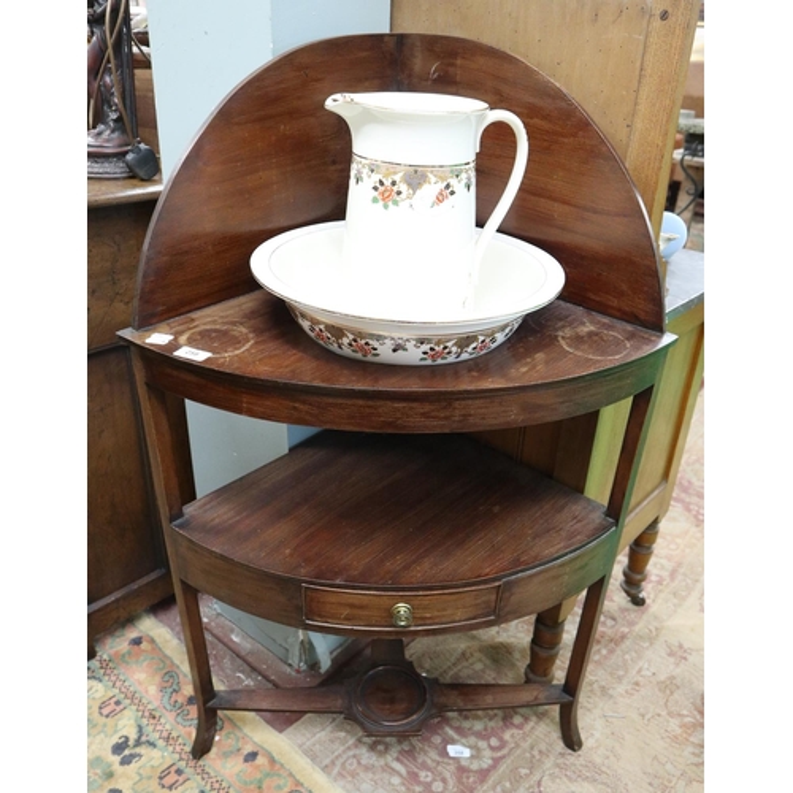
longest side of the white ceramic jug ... 0.27 meters.
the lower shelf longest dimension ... 0.61 meters.
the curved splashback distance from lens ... 1.54 meters.
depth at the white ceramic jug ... 1.33 meters.
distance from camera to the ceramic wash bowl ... 1.27 meters.
